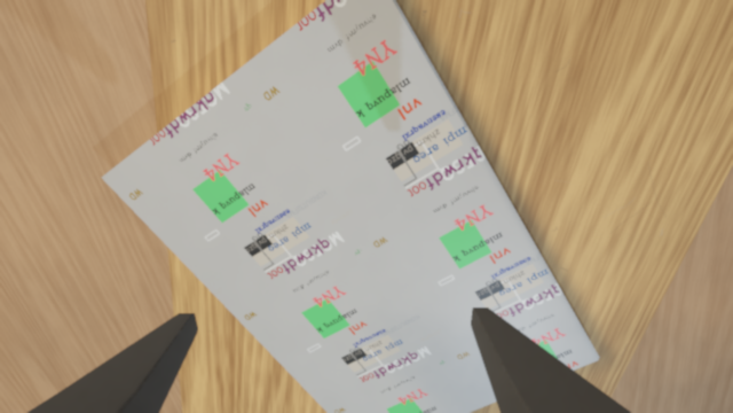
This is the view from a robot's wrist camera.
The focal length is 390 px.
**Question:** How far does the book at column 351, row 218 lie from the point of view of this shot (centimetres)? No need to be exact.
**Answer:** about 18 cm

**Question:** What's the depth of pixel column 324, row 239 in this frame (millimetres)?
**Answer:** about 184 mm

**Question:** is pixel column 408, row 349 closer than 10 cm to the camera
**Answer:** no

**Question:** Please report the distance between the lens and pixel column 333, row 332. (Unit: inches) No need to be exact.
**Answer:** about 8 in

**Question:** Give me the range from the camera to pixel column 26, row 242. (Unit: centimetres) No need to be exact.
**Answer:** about 21 cm

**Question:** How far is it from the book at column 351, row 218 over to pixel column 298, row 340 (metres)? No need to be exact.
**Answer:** about 0.08 m

